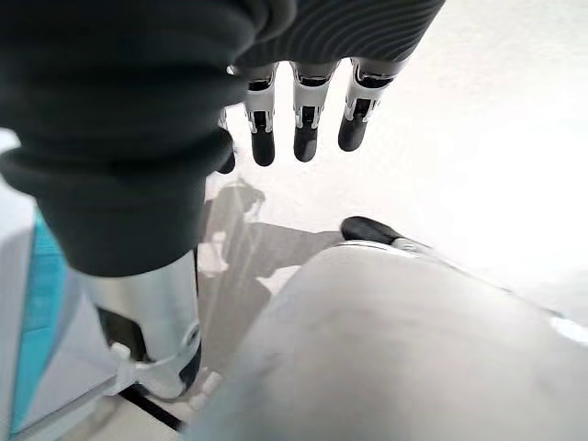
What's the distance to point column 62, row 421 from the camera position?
about 0.550 m

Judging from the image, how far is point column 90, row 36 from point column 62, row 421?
about 0.776 m

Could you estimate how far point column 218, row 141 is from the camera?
about 0.061 m

